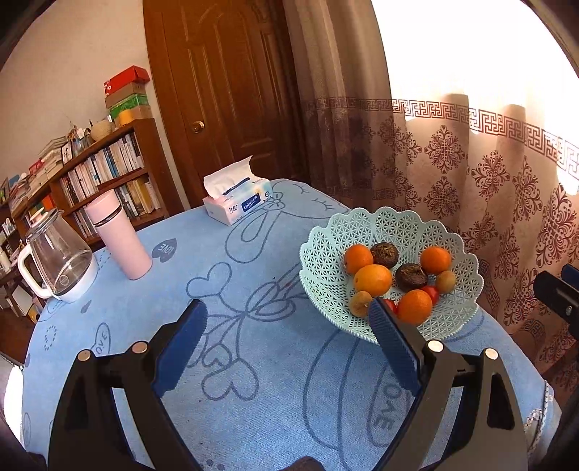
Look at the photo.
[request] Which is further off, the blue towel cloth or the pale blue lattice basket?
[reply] the pale blue lattice basket
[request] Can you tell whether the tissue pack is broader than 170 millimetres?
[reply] no
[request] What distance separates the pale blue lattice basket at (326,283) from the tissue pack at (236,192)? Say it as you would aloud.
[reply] two hundred seventy-seven millimetres
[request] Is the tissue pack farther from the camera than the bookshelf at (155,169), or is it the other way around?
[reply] the bookshelf
